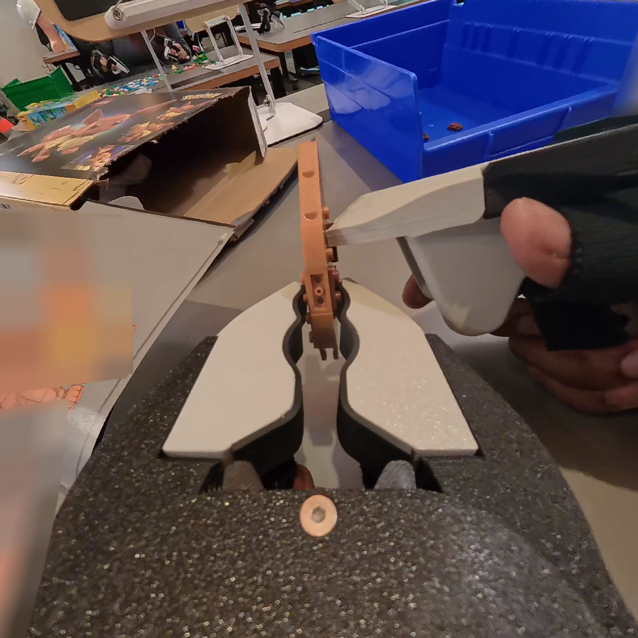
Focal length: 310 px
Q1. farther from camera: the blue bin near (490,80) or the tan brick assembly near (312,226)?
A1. the blue bin

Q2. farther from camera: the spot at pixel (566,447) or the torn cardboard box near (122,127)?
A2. the torn cardboard box near (122,127)

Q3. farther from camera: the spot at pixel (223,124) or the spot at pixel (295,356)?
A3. the spot at pixel (223,124)

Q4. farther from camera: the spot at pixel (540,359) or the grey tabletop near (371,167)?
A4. the grey tabletop near (371,167)

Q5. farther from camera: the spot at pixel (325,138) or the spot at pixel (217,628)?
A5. the spot at pixel (325,138)

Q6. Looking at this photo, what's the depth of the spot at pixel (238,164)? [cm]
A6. 40.2 centimeters

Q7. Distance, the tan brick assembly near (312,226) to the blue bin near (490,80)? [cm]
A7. 44.9 centimeters

